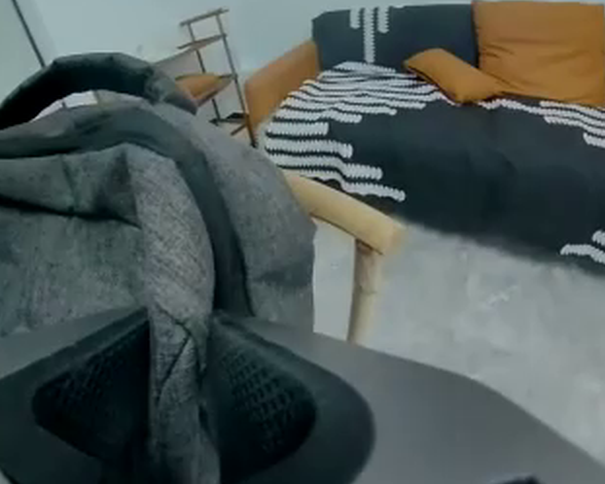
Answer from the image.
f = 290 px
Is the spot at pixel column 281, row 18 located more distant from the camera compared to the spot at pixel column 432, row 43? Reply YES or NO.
YES.
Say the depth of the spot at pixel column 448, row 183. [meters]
1.07
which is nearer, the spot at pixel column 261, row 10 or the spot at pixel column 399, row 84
spot at pixel column 399, row 84
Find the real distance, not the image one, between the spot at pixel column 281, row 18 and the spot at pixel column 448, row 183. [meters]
1.38
